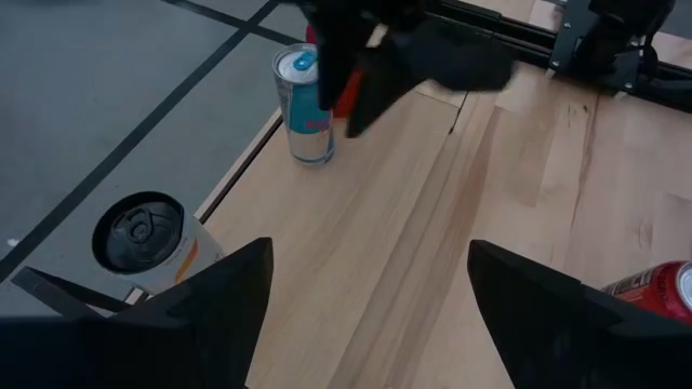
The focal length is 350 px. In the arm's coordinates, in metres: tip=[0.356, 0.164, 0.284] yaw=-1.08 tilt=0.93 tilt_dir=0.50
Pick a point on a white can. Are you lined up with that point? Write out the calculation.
White can: pixel (142, 231)
Where the gripper would land if lowered vertically: (362, 376)
Gap right in the image ≈ -0.136 m
Gap up in the image ≈ 0.056 m
Image right, in the arm's axes = (cos(yaw), sin(yaw)) = (cos(-1.08), sin(-1.08)) = (0.471, -0.882)
Image up, in the arm's axes = (-sin(yaw), cos(yaw)) = (0.882, 0.471)
Move = gap right × image right + gap up × image up = -0.136 × (0.471, -0.882) + 0.056 × (0.882, 0.471) = (-0.015, 0.146) m
New position = tip + move = (0.356, 0.164) + (-0.015, 0.146) = (0.341, 0.310) m
Length of the move = √((-0.015)² + 0.146²) = 0.147 m
Lined up (within 0.02 m)? 0.147 ≥ 0.02, so no
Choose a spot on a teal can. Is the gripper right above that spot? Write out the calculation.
Teal can: pixel (304, 108)
Where the gripper would land if lowered vertically: (362, 376)
Gap right in the image ≈ -0.054 m
Gap up in the image ≈ 0.211 m
Image right, in the arm's axes = (cos(yaw), sin(yaw)) = (cos(-1.08), sin(-1.08)) = (0.471, -0.882)
Image up, in the arm's axes = (-sin(yaw), cos(yaw)) = (0.882, 0.471)
Move = gap right × image right + gap up × image up = -0.054 × (0.471, -0.882) + 0.211 × (0.882, 0.471) = (0.161, 0.147) m
New position = tip + move = (0.356, 0.164) + (0.161, 0.147) = (0.517, 0.311) m
Length of the move = √(0.161² + 0.147²) = 0.218 m
Lined up (within 0.02 m)? 0.218 ≥ 0.02, so no
